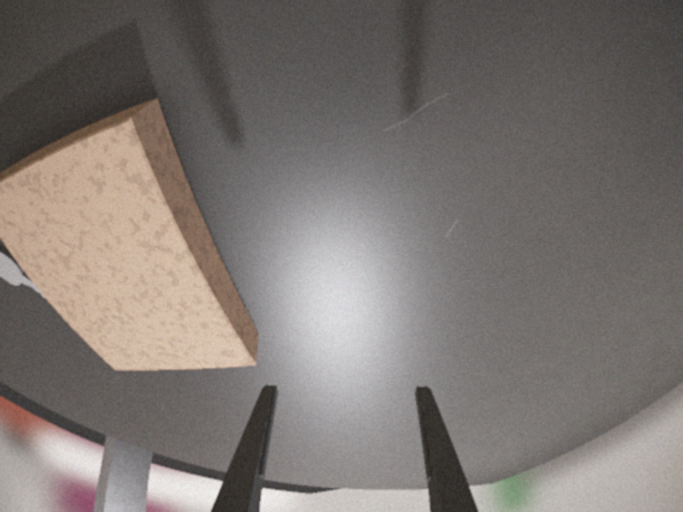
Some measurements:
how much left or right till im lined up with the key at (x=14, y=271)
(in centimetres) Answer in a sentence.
The horizontal offset in the image from the tool tip to the key at (x=14, y=271) is 19.3cm to the left.
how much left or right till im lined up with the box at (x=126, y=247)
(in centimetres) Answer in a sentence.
The horizontal offset in the image from the tool tip to the box at (x=126, y=247) is 8.1cm to the left.
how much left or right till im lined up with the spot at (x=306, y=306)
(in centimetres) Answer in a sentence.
The horizontal offset in the image from the tool tip to the spot at (x=306, y=306) is 2.1cm to the left.
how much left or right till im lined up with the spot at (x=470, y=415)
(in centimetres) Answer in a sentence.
The horizontal offset in the image from the tool tip to the spot at (x=470, y=415) is 13.8cm to the right.
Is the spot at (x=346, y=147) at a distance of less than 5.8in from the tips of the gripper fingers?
Yes.
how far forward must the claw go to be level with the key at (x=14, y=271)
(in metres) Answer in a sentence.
Along the gripper's pointing direction, the key at (x=14, y=271) lies ahead of the fingertips by 0.030m.
